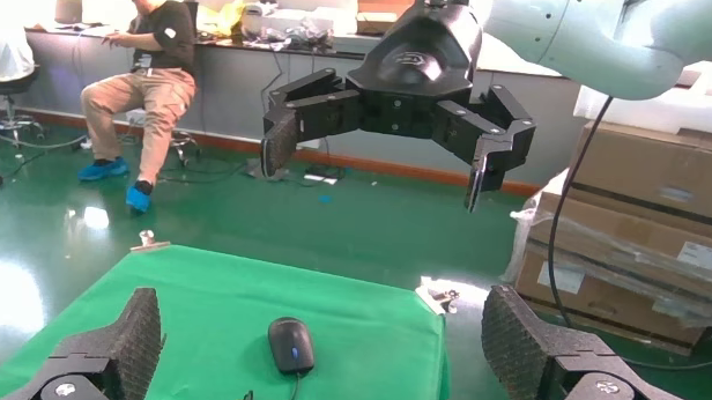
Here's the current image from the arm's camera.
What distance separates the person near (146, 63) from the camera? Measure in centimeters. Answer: I'd say 283 centimeters.
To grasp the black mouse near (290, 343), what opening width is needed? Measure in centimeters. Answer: roughly 6 centimeters
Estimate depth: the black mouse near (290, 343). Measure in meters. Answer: Estimated at 0.71 meters.
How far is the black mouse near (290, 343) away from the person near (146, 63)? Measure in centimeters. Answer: Roughly 262 centimeters.
